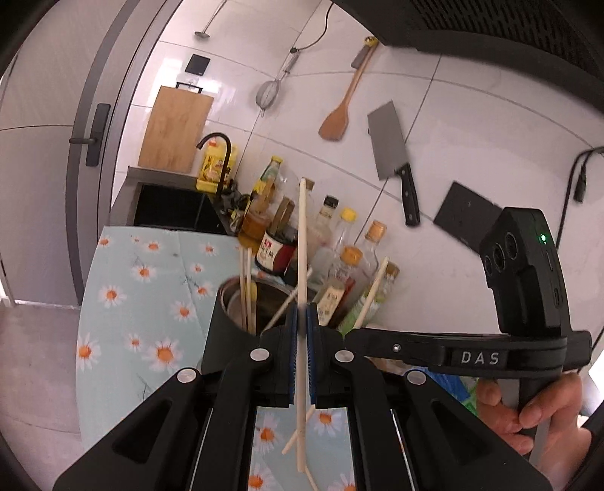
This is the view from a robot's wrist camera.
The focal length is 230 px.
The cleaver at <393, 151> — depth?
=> Somewhere near 43.0 cm.
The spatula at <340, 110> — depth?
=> Somewhere near 55.1 cm.
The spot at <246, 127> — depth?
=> Somewhere near 96.3 cm.
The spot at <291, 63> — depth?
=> Somewhere near 76.5 cm.
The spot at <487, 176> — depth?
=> Somewhere near 29.4 cm.
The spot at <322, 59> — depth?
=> Somewhere near 63.2 cm.
